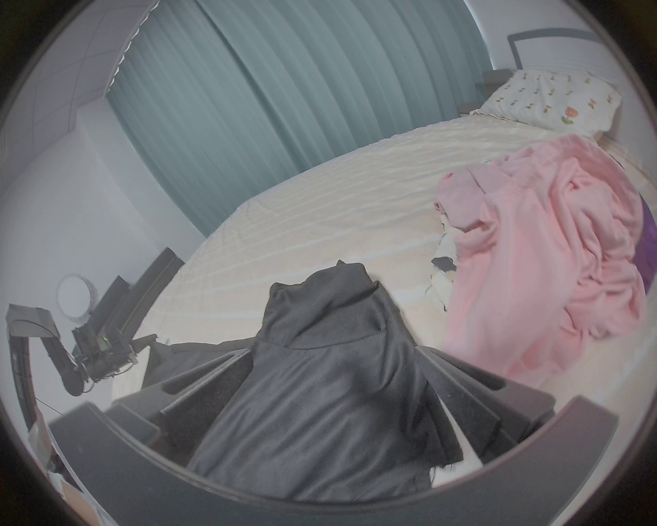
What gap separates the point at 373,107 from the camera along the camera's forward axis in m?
0.90

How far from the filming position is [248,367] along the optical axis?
8.2 centimetres

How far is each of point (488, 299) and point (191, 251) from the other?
2.62 meters

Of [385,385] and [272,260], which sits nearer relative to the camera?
[385,385]

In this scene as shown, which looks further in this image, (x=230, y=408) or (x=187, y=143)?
(x=187, y=143)

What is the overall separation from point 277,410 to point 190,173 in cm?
220.4

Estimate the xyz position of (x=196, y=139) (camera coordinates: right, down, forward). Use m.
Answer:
(-1.205, -1.132, 1.178)

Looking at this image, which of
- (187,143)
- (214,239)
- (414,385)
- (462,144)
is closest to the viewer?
(414,385)

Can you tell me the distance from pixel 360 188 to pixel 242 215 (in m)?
0.75

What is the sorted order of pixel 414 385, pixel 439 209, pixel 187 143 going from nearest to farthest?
pixel 414 385
pixel 439 209
pixel 187 143

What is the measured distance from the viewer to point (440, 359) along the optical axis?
0.07m

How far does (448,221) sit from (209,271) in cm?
65.7

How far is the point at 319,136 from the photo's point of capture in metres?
1.10

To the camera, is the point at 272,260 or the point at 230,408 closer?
the point at 230,408

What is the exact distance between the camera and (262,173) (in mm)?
1378

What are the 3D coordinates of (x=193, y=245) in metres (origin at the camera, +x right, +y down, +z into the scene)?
(-1.753, -0.237, 1.950)

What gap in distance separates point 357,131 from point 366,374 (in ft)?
4.42

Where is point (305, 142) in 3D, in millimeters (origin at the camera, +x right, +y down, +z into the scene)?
(-168, -885, 1149)

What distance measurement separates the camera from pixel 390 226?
0.27 m

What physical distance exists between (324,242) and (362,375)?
234 mm

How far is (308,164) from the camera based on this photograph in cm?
126.5

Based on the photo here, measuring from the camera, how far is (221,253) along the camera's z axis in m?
0.60

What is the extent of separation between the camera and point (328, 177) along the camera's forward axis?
654 millimetres
